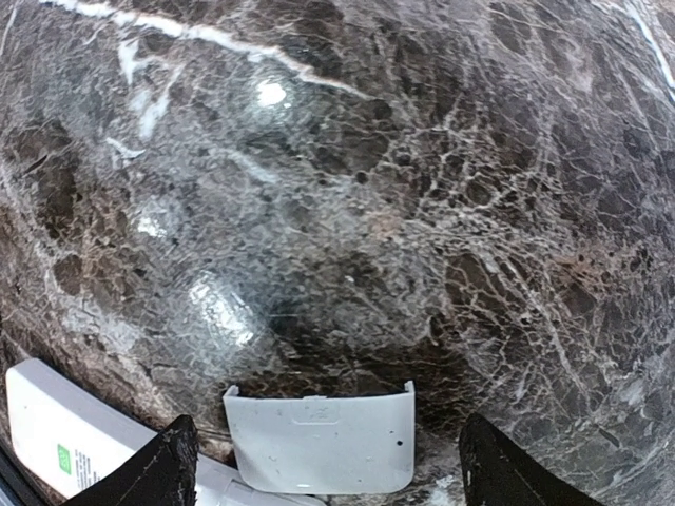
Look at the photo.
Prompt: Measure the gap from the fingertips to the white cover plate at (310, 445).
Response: 0.6 centimetres.

